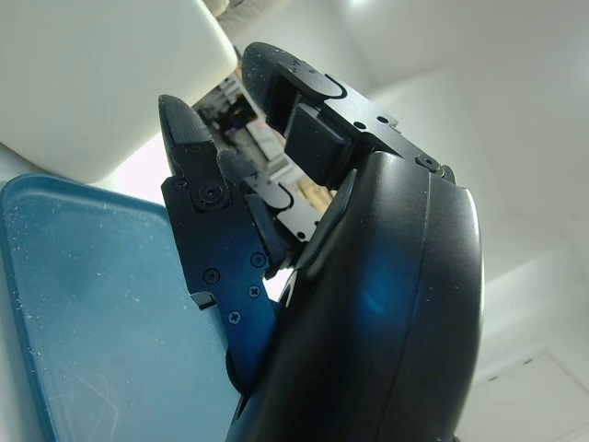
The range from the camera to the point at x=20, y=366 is 5.4 inches.
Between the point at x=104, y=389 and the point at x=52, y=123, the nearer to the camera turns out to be the point at x=104, y=389.
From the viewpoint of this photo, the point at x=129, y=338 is 7.7 inches away.
